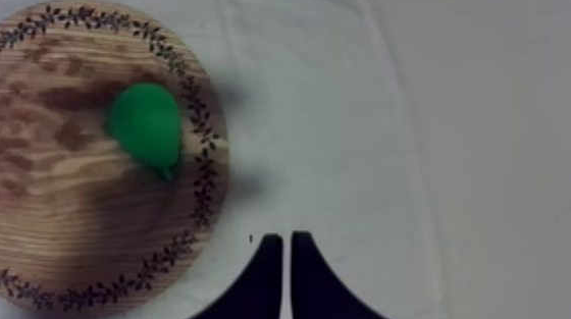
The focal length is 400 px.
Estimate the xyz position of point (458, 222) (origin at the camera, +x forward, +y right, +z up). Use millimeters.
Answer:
(470, 221, -82)

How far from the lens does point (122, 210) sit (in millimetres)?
344

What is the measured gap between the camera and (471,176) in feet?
1.47

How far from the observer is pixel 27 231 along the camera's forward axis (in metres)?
0.30

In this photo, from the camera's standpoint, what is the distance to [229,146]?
39.5 cm

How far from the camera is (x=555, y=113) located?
0.35 m

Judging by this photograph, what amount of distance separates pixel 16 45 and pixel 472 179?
525mm

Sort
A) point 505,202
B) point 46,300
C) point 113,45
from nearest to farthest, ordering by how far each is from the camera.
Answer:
1. point 46,300
2. point 113,45
3. point 505,202

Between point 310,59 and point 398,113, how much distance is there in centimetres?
13.4

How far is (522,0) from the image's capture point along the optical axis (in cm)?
35.1

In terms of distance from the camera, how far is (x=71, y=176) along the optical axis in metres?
0.33

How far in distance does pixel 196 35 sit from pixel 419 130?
0.978ft

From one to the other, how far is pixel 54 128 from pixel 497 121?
0.47 m

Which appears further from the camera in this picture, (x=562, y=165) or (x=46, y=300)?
(x=562, y=165)

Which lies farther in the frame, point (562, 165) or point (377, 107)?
point (377, 107)

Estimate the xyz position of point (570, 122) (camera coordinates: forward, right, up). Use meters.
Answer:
(0.338, 0.299, 0.038)

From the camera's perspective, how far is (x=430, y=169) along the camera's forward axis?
489 millimetres

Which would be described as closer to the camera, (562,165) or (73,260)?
(73,260)

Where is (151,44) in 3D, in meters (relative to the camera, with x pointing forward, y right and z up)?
(0.364, -0.133, 0.113)

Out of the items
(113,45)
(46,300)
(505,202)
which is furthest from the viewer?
(505,202)

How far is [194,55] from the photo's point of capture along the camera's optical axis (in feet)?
1.24

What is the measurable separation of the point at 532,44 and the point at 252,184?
0.34m

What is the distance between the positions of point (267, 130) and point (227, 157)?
0.184 ft
